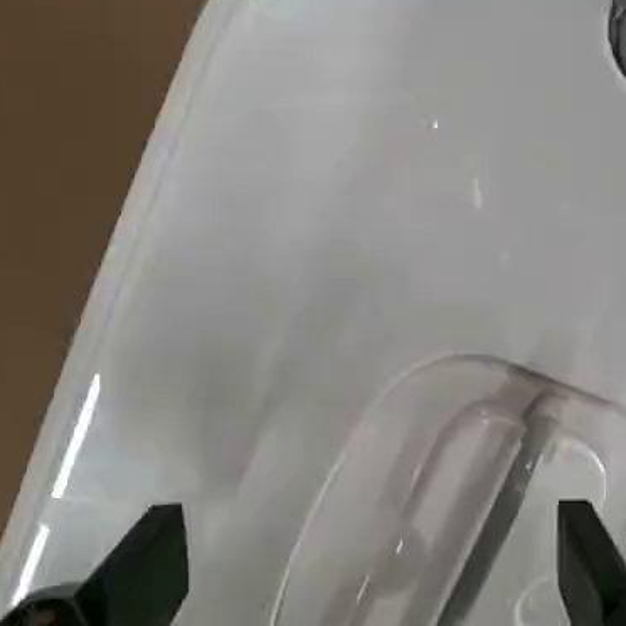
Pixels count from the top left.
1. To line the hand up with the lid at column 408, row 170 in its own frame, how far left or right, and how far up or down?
7 mm to the right; 80 mm up
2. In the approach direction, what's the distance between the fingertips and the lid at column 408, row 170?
7 mm
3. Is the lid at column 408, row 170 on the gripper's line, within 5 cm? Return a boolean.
false
